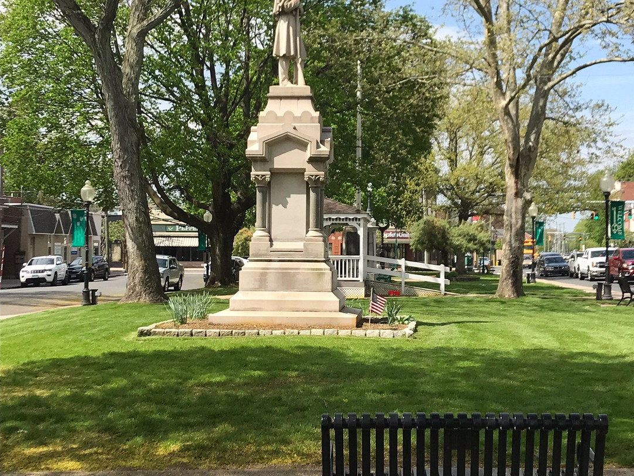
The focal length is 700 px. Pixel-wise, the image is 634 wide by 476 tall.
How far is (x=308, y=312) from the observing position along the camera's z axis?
48.9 ft

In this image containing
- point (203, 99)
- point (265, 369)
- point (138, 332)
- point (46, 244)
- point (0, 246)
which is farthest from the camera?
point (203, 99)

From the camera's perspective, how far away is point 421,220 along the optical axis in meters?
51.0

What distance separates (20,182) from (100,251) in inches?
428

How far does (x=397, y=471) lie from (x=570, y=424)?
1147mm

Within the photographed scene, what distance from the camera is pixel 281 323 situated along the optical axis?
1481 centimetres

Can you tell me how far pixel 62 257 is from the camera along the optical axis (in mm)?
12069

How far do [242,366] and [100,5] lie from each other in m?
22.1

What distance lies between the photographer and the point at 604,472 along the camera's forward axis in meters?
5.84

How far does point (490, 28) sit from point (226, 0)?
1387 cm

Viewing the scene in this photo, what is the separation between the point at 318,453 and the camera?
6.37 m

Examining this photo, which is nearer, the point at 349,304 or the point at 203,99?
the point at 349,304

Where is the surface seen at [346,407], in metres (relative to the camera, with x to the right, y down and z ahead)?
(0.33, 1.89, 7.80)

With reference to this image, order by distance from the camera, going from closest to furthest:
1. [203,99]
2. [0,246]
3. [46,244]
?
[0,246] < [46,244] < [203,99]

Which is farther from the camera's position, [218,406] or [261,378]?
[261,378]

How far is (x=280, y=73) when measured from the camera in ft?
56.6

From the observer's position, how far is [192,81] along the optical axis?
3147cm

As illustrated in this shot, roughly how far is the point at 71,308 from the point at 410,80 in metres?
16.1

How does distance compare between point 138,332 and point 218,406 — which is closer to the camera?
point 218,406

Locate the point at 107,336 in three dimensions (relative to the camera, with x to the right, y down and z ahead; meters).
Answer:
(-4.05, 1.91, 13.55)

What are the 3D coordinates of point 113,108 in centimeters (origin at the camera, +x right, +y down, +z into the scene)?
(-616, -393, 2122)

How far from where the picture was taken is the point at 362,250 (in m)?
29.5

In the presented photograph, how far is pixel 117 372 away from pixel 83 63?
68.5ft
